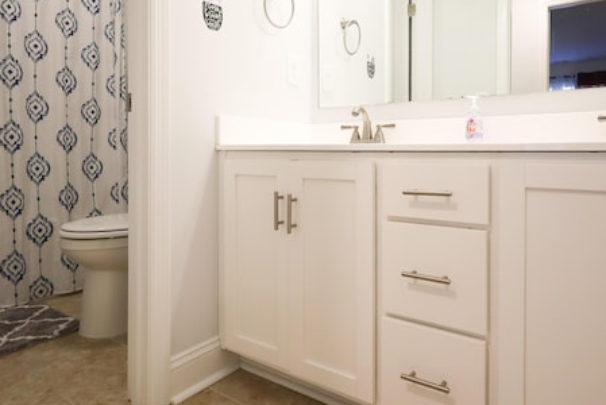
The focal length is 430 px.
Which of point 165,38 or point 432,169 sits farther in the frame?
point 165,38

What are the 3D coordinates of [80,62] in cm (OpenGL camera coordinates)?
(-130, 82, -249)

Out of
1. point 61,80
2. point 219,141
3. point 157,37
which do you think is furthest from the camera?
point 61,80

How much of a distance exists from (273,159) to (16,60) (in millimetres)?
1762

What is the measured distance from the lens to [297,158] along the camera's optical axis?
1.32m

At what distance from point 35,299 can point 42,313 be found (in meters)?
0.27

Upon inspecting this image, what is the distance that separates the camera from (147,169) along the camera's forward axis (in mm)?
1328

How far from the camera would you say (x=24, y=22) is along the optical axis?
2.26 m

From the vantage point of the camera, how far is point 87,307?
1.95 m

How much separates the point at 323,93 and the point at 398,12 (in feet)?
1.52

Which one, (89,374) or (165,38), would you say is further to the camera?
(89,374)

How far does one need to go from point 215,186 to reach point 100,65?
5.14 feet

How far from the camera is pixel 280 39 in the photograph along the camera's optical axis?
1.78 m

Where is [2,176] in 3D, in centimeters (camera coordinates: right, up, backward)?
(-156, 14, -225)

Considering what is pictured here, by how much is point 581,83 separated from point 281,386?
1418 mm

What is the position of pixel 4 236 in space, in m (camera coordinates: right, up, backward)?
(-1.56, -0.18, -2.28)

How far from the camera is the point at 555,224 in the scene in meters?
0.90

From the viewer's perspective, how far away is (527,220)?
3.06ft

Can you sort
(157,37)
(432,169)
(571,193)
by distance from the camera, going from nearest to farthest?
(571,193), (432,169), (157,37)

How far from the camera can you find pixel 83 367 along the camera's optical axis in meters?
1.66

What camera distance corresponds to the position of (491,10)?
4.88ft

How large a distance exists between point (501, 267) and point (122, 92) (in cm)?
248
